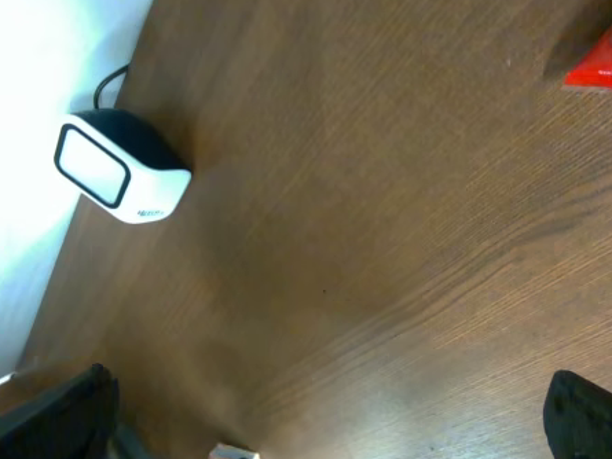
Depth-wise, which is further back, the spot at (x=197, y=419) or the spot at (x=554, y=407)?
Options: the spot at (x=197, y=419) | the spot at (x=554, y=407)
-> the spot at (x=197, y=419)
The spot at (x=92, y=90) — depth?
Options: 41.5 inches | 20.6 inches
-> 20.6 inches
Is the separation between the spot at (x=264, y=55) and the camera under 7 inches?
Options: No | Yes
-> No
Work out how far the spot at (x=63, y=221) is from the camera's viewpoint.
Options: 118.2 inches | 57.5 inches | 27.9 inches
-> 27.9 inches
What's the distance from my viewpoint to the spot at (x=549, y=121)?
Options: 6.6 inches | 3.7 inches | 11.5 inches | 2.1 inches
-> 11.5 inches
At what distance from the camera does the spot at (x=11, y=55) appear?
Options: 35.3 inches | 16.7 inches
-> 16.7 inches
